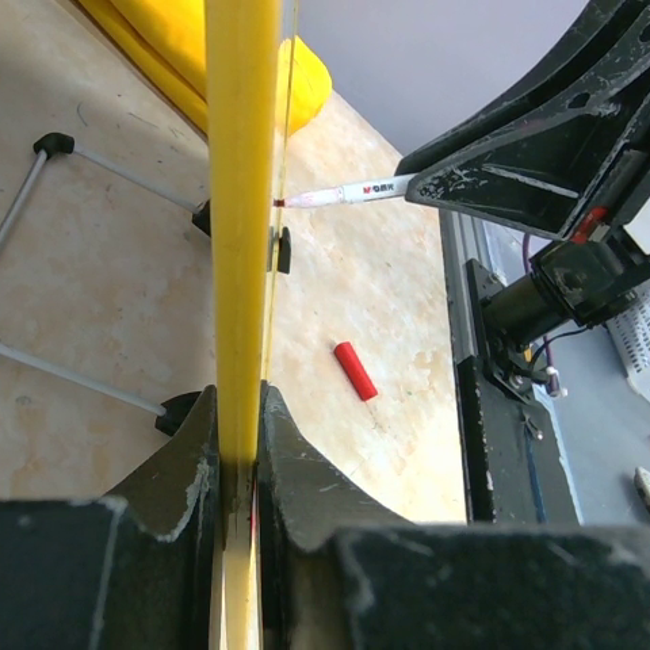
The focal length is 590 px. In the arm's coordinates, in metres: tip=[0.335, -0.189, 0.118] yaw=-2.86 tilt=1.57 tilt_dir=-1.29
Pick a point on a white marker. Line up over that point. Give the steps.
White marker: at (386, 188)
Where the gripper would land: (76, 537)
Offset right in the image ≈ 0.084 m
Offset up in the image ≈ 0.151 m
Image right, in the arm's axes = (cos(yaw), sin(yaw)) = (cos(-2.86), sin(-2.86)) = (-0.961, -0.278)
Image up, in the arm's axes = (-sin(yaw), cos(yaw)) = (0.278, -0.961)
Move = offset right * image right + offset up * image up = 0.084 * (-0.961, -0.278) + 0.151 * (0.278, -0.961) = (-0.039, -0.168) m
Target = tip + move = (0.335, -0.189) + (-0.039, -0.168) = (0.296, -0.357) m
Length of the move = sqrt((-0.039)^2 + (-0.168)^2) = 0.172 m
Lined up before the move (within 0.02 m)? 0.172 >= 0.02, so no
